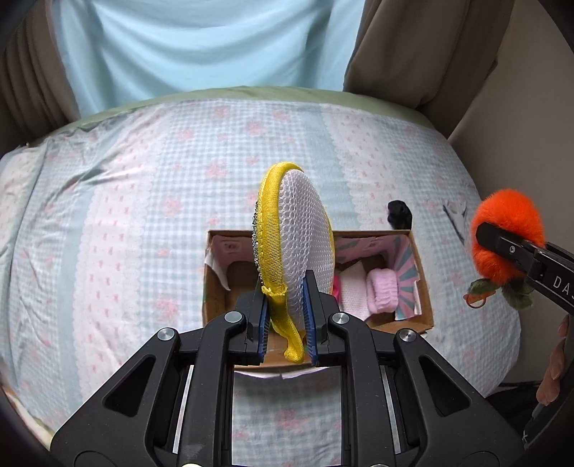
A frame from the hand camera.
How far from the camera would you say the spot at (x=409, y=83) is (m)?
0.634
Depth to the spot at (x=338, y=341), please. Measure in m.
0.067
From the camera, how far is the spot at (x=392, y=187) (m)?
0.497
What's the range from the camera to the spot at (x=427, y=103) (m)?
0.720
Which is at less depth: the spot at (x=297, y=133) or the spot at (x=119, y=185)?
spot at (x=119, y=185)
